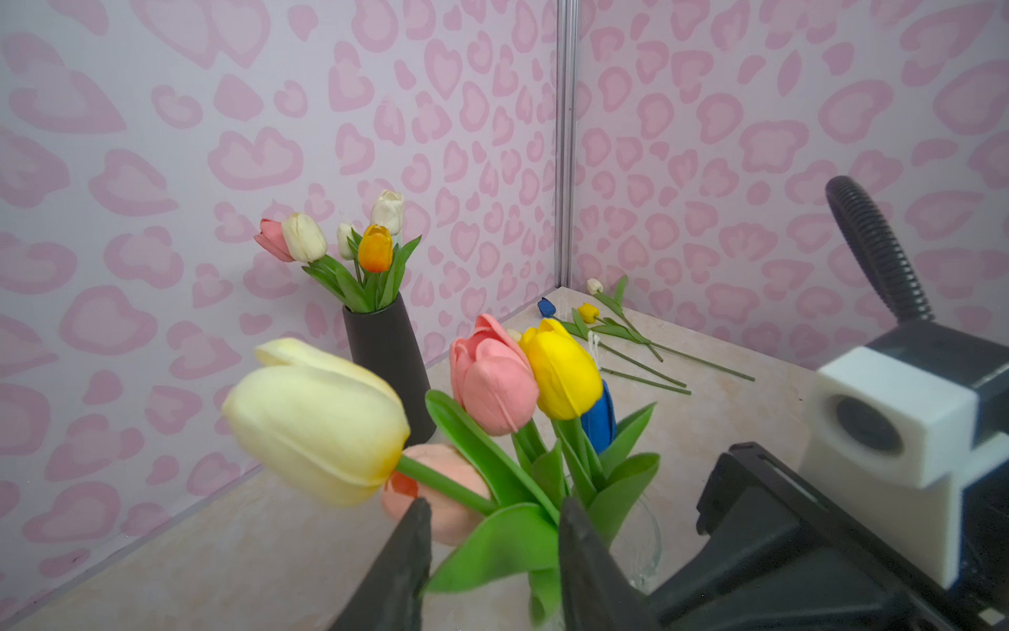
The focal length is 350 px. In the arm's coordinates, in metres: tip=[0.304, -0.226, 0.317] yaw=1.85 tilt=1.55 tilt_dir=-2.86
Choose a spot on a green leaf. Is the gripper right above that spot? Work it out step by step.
Green leaf: at (510, 546)
Where the gripper would land: below the picture
Offset right in the picture ≈ 0.005 m
Offset up in the picture ≈ 0.016 m
Picture right, in the arm's axes = (cos(yaw), sin(yaw)) = (cos(1.85), sin(1.85)) = (-0.276, 0.961)
Picture up, in the arm's axes = (-sin(yaw), cos(yaw)) = (-0.961, -0.276)
Move = offset right · picture right + offset up · picture up = 0.005 · (-0.276, 0.961) + 0.016 · (-0.961, -0.276) = (-0.017, 0.000) m
Target = tip + move = (0.304, -0.226) + (-0.017, 0.000) = (0.287, -0.226) m
Length of the move = √((-0.017)² + 0.000²) = 0.017 m
Lined up (within 0.02 m)? 0.017 < 0.02, so yes
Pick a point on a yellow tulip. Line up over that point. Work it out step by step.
Yellow tulip: at (565, 371)
Where the gripper would land: below the picture
Offset right in the picture ≈ 0.034 m
Offset up in the picture ≈ 0.069 m
Picture right, in the arm's axes = (cos(yaw), sin(yaw)) = (cos(1.85), sin(1.85)) = (-0.276, 0.961)
Picture up, in the arm's axes = (-sin(yaw), cos(yaw)) = (-0.961, -0.276)
Move = offset right · picture right + offset up · picture up = 0.034 · (-0.276, 0.961) + 0.069 · (-0.961, -0.276) = (-0.076, 0.014) m
Target = tip + move = (0.304, -0.226) + (-0.076, 0.014) = (0.228, -0.212) m
Length of the move = √((-0.076)² + 0.014²) = 0.077 m
Lined up already (within 0.02 m)? 0.077 ≥ 0.02, so no
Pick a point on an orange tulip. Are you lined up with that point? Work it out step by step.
Orange tulip: at (376, 242)
Where the gripper would land: below the picture
Offset right in the picture ≈ -0.103 m
Offset up in the picture ≈ 0.258 m
Picture right, in the arm's axes = (cos(yaw), sin(yaw)) = (cos(1.85), sin(1.85)) = (-0.276, 0.961)
Picture up, in the arm's axes = (-sin(yaw), cos(yaw)) = (-0.961, -0.276)
Move = offset right · picture right + offset up · picture up = -0.103 · (-0.276, 0.961) + 0.258 · (-0.961, -0.276) = (-0.220, -0.170) m
Target = tip + move = (0.304, -0.226) + (-0.220, -0.170) = (0.084, -0.396) m
Length of the move = √((-0.220)² + (-0.170)²) = 0.278 m
Lined up (within 0.02 m)? 0.278 ≥ 0.02, so no
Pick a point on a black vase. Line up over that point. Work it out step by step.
Black vase: at (380, 334)
Where the gripper would land: below the picture
Offset right in the picture ≈ -0.138 m
Offset up in the picture ≈ 0.304 m
Picture right, in the arm's axes = (cos(yaw), sin(yaw)) = (cos(1.85), sin(1.85)) = (-0.276, 0.961)
Picture up, in the arm's axes = (-sin(yaw), cos(yaw)) = (-0.961, -0.276)
Move = offset right · picture right + offset up · picture up = -0.138 · (-0.276, 0.961) + 0.304 · (-0.961, -0.276) = (-0.254, -0.217) m
Target = tip + move = (0.304, -0.226) + (-0.254, -0.217) = (0.050, -0.443) m
Length of the move = √((-0.254)² + (-0.217)²) = 0.334 m
Lined up already (within 0.02 m)? 0.334 ≥ 0.02, so no
